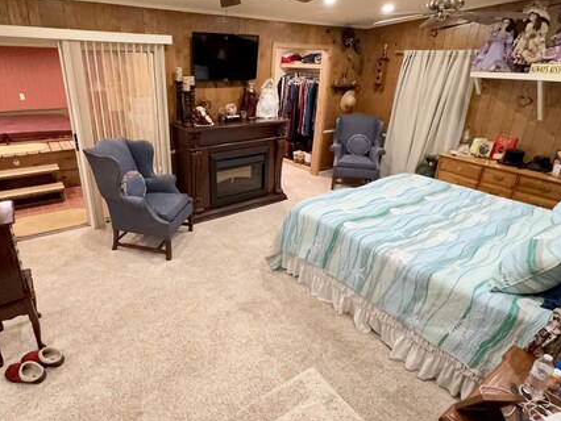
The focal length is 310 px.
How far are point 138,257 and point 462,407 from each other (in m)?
2.66

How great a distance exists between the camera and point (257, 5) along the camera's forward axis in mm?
3354

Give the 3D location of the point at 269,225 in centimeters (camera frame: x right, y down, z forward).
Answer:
(-17, 17, 373)

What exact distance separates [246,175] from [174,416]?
2.90 metres

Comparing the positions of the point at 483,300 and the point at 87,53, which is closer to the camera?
the point at 483,300

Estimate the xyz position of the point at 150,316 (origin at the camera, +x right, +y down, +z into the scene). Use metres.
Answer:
(-0.97, 0.77, 2.27)

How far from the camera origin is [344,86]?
5.15 m

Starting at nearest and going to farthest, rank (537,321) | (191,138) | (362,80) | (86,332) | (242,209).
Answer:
(537,321), (86,332), (191,138), (242,209), (362,80)

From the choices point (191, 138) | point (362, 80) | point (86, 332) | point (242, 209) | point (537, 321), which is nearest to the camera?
point (537, 321)

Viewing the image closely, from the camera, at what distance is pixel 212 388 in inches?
71.1

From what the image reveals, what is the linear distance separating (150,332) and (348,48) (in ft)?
16.0

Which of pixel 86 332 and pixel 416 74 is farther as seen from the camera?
pixel 416 74

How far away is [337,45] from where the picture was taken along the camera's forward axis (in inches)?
193

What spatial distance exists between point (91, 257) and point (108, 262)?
0.21 m

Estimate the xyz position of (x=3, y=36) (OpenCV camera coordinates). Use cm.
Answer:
(-241, -151, 240)

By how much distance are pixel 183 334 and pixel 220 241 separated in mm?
1293

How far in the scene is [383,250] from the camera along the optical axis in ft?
7.09

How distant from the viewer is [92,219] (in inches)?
132

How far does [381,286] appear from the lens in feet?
7.11

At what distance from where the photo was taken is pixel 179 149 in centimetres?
368

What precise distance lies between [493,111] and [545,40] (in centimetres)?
82

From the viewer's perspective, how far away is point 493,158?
12.8 ft

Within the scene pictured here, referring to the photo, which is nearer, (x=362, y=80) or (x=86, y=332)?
(x=86, y=332)
